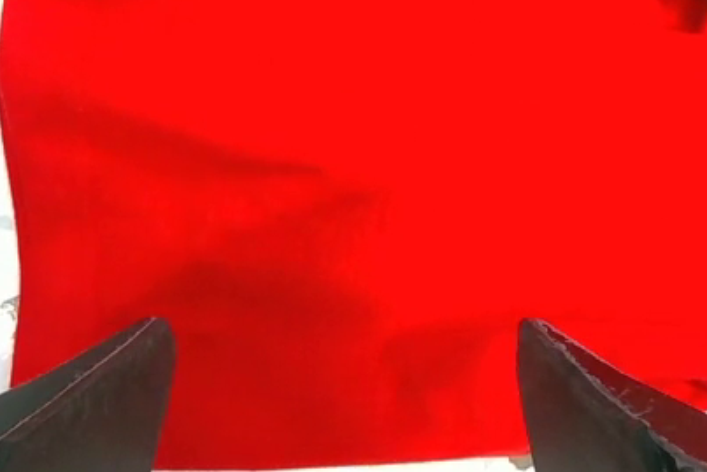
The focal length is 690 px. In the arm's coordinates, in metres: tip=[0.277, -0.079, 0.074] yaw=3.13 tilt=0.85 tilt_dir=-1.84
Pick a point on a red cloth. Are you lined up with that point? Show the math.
Red cloth: at (492, 62)
Spot straight below the gripper: (294, 300)
Offset right in the image ≈ 0.065 m
Offset up in the image ≈ 0.075 m
Image right, in the arm's axes = (cos(yaw), sin(yaw)) = (cos(3.13), sin(3.13)) = (-1.000, 0.012)
Image up, in the arm's axes = (-sin(yaw), cos(yaw)) = (-0.012, -1.000)
Move = offset right × image right + offset up × image up = 0.065 × (-1.000, 0.012) + 0.075 × (-0.012, -1.000) = (-0.066, -0.074) m
New position = tip + move = (0.277, -0.079) + (-0.066, -0.074) = (0.211, -0.153) m
Distance to move = √((-0.066)² + (-0.074)²) = 0.099 m
Lined up (within 0.02 m)? 0.099 ≥ 0.02, so no
